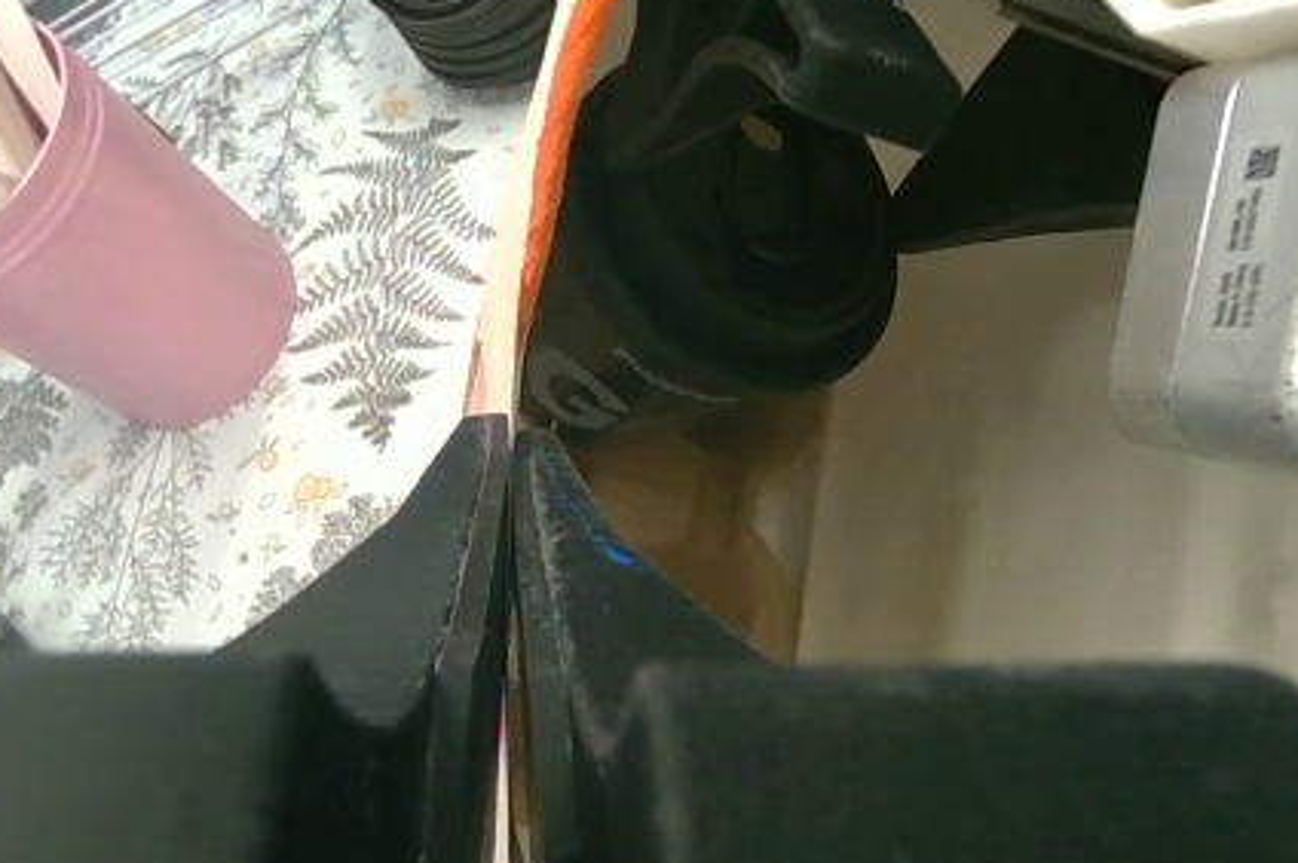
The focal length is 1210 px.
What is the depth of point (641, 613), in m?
0.087
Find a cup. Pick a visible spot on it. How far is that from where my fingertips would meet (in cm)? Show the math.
Where the fingertips would meet: at (509, 453), depth ≈ 14.9 cm
Cup: at (120, 273), depth ≈ 43.9 cm
Ahead = object depth − fingertip depth = 43.9 − 14.9 = 29.0 cm
Right of the fingertips ≈ -14.5 cm
Down from the fingertips ≈ -3.0 cm
Distance = √(ahead² + right² + down²) = √(29.0² + (-14.5)² + (-3.0)²) = 32.6 cm
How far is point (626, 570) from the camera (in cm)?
9.6
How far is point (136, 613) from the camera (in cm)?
49.0
